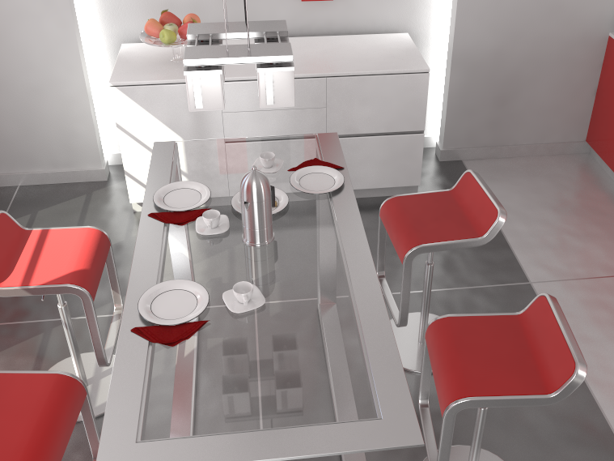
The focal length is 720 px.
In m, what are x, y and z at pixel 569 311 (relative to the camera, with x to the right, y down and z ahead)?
(1.35, 0.42, 3.66)

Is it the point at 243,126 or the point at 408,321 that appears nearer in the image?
the point at 408,321

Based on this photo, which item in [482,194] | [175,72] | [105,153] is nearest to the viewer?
[482,194]

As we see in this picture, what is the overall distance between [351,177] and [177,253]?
216cm

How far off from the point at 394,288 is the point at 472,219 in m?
0.91

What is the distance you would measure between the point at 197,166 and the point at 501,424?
1694 millimetres

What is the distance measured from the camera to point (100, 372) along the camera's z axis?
3.37 m

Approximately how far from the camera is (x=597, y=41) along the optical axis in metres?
4.58

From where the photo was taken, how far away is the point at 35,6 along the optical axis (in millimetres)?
4153

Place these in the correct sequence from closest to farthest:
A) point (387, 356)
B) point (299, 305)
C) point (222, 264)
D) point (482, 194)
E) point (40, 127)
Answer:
point (387, 356) < point (299, 305) < point (222, 264) < point (482, 194) < point (40, 127)

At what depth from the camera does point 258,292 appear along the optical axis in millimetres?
2257

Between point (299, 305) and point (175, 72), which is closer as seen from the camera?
point (299, 305)

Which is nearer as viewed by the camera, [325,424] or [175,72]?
[325,424]

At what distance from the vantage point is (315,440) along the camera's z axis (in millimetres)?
1802

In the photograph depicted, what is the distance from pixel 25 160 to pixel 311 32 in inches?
79.6

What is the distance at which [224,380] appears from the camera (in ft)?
6.47

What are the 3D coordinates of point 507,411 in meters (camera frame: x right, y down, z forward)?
(0.88, 0.79, 3.14)

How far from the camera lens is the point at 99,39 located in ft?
14.8

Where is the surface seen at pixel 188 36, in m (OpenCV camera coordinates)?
(-0.35, -0.57, 2.12)

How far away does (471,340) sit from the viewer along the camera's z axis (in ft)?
8.03

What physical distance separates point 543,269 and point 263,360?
7.89ft

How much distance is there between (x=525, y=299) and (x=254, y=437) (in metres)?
2.33

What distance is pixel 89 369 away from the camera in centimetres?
339
